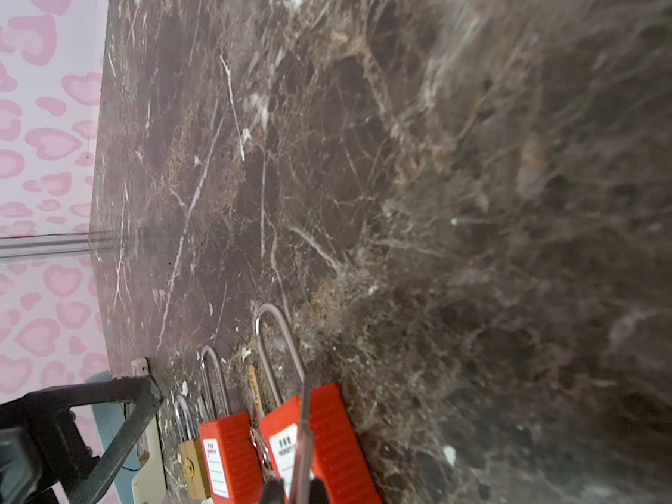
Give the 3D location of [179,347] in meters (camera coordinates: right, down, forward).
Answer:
(-0.134, 0.076, 0.324)

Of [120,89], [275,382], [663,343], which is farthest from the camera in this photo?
[120,89]

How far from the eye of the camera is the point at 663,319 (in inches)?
3.10

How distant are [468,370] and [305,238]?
0.261ft

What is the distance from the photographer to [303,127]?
158 millimetres

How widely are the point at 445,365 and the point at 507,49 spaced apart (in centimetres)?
7.4

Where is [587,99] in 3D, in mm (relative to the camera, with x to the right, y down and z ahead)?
(48, -27, 86)

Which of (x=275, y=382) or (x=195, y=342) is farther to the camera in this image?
(x=195, y=342)

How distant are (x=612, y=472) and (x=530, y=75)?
79mm

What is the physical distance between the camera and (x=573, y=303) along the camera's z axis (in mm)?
90

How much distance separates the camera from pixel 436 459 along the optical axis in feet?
0.395

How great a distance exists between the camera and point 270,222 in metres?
0.185

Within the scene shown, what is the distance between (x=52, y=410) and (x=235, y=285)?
0.115 metres

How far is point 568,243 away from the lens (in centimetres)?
9.0

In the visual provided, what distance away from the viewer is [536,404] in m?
0.097

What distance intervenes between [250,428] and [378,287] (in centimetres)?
12.3

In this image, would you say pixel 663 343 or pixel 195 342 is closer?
pixel 663 343

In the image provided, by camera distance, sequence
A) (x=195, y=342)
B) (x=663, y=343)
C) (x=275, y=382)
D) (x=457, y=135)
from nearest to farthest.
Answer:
(x=663, y=343), (x=457, y=135), (x=275, y=382), (x=195, y=342)

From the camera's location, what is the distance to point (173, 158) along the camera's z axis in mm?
285

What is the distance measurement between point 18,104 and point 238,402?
53.6 centimetres

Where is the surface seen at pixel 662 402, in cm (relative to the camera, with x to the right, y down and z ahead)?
(5.9, 2.6, 8.0)

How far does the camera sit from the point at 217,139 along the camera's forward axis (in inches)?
8.77

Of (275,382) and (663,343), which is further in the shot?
(275,382)
